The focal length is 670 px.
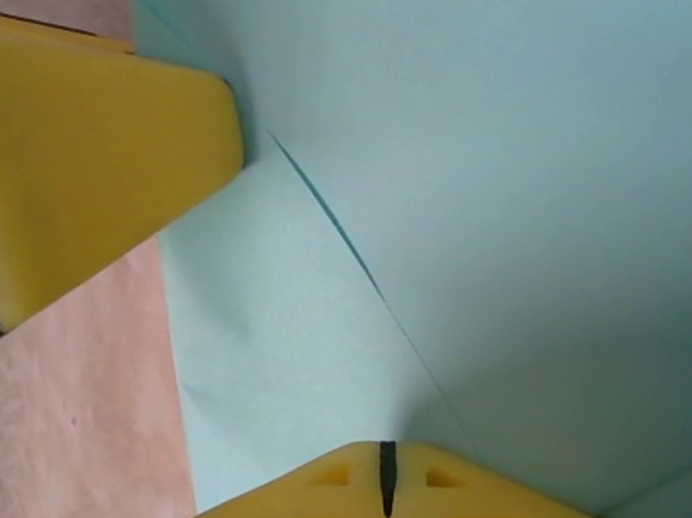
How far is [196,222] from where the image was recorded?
0.474 feet

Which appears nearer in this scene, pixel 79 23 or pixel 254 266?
pixel 254 266

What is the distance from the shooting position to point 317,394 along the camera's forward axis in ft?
0.37

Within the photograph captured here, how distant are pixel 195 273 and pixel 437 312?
0.238 feet

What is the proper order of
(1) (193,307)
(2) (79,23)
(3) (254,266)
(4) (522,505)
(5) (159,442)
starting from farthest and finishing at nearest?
(2) (79,23) > (5) (159,442) > (1) (193,307) > (3) (254,266) > (4) (522,505)

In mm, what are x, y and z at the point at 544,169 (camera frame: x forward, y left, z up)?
(76, -23, 10)

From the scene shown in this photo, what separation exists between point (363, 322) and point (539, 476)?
0.110 feet

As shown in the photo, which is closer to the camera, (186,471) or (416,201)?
(416,201)

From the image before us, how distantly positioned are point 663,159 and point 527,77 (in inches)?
0.74

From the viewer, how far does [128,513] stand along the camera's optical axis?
0.20m

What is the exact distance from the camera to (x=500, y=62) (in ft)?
0.26

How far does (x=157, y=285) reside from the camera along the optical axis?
0.549ft

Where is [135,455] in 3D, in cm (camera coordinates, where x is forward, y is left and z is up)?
(18.7, 5.7, -5.3)

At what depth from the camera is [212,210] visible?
138mm

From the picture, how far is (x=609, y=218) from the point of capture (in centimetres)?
7.0

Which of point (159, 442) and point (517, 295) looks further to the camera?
point (159, 442)

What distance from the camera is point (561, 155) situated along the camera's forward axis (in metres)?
0.07

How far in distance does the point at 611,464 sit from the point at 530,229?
0.03m

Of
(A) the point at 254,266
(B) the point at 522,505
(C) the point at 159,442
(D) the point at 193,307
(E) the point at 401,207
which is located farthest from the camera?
(C) the point at 159,442

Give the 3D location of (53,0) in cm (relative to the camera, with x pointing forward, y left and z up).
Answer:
(21.5, 9.3, 8.2)

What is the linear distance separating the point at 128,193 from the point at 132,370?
0.11 m

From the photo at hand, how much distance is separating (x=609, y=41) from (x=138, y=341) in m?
0.14

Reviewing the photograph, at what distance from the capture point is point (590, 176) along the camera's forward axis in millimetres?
71
